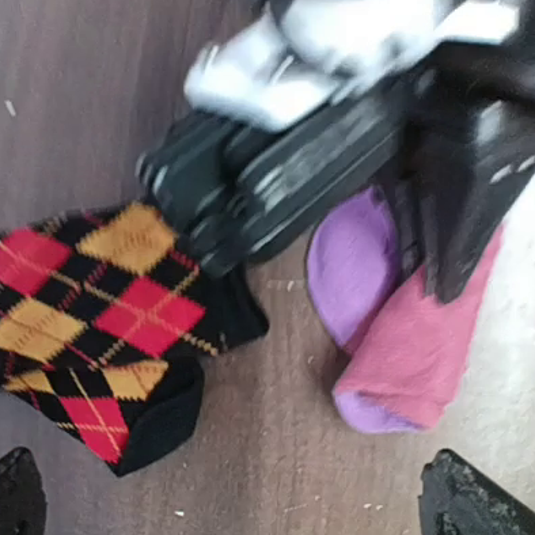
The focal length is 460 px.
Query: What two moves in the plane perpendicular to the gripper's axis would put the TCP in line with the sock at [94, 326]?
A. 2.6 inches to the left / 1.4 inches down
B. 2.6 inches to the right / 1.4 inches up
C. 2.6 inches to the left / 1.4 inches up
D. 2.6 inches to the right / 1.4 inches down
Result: A. 2.6 inches to the left / 1.4 inches down
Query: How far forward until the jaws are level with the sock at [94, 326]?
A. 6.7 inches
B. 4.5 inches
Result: B. 4.5 inches
